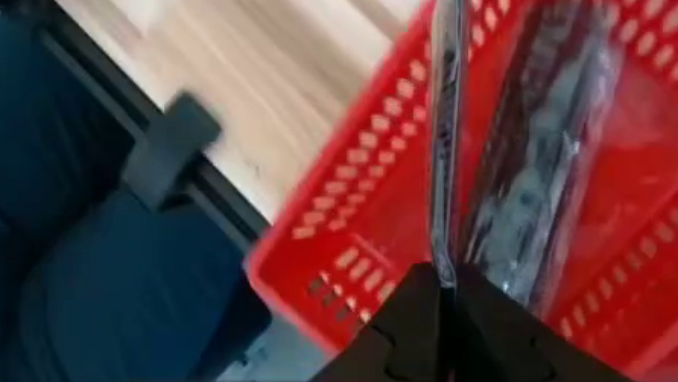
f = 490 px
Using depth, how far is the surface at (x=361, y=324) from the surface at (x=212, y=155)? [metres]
Estimated: 0.106 metres.
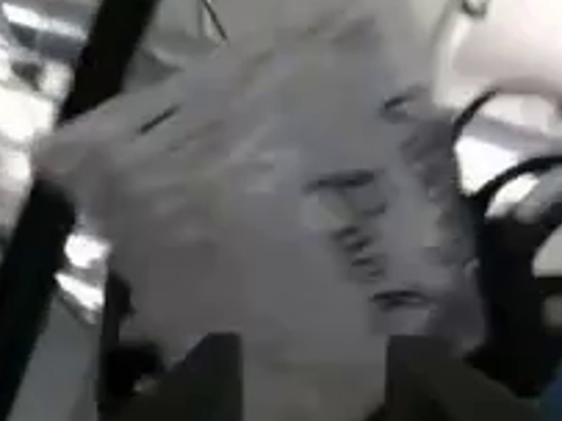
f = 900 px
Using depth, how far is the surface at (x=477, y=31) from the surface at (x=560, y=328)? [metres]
Estimated: 3.639 metres.
